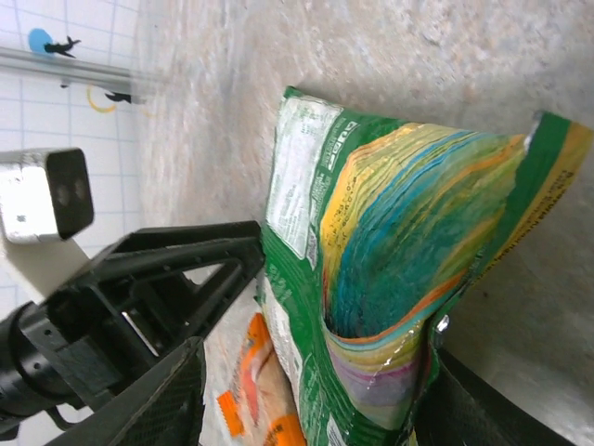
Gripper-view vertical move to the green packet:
Up.
